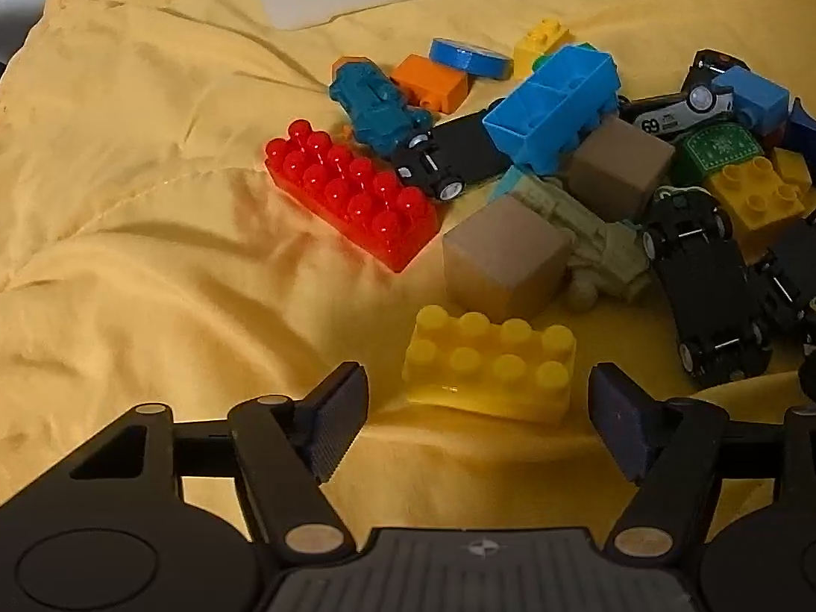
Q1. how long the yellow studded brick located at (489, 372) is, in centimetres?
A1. 5 cm

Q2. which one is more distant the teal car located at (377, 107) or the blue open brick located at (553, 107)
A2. The teal car

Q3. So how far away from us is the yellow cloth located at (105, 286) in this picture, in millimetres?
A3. 178 mm

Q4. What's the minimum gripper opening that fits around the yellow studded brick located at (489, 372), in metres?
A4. 0.03 m

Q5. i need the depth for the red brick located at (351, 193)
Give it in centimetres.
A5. 19 cm

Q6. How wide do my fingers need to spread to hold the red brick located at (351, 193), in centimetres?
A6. 3 cm

